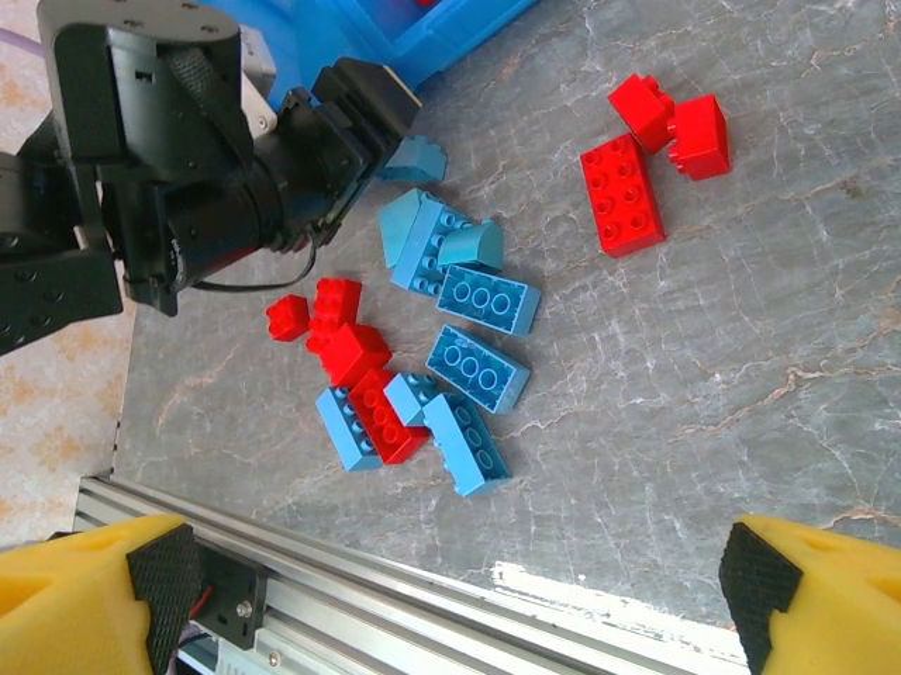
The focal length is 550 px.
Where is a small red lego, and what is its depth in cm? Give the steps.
Location: (698, 153)
Edge pixels: (693, 100), (701, 178)
Size in the image = sqrt((701 - 693)^2 + (178 - 100)^2) = 78 px
Physical size: about 4.1 cm
Depth = focal length * physical size / size in the image = 550 * 4.1 / 78 = 28.9 cm
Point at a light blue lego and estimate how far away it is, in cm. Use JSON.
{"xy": [473, 366], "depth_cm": 35.8}
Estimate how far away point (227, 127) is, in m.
0.235
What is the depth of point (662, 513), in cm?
29.2
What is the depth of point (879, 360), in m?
0.247
